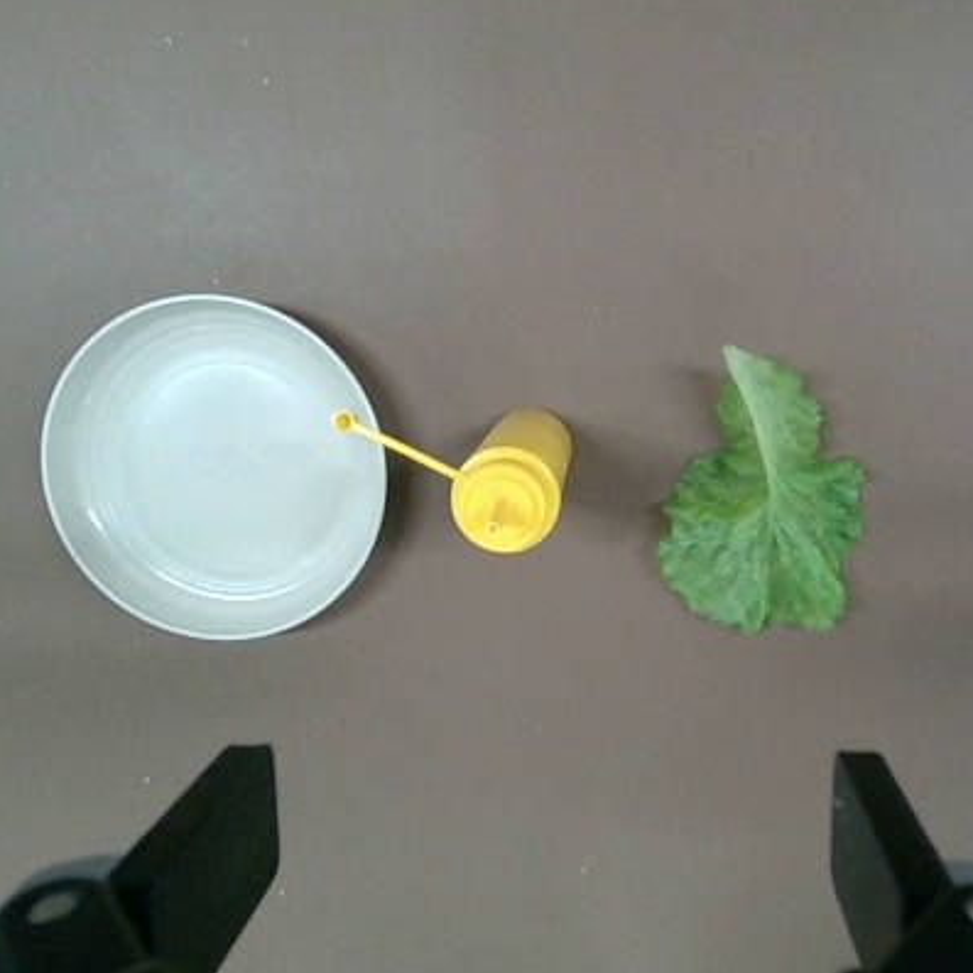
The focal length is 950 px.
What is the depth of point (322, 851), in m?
0.590
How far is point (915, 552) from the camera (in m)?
0.554
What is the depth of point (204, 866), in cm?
12.4
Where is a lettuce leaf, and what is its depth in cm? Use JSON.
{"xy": [765, 511], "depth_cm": 53.0}
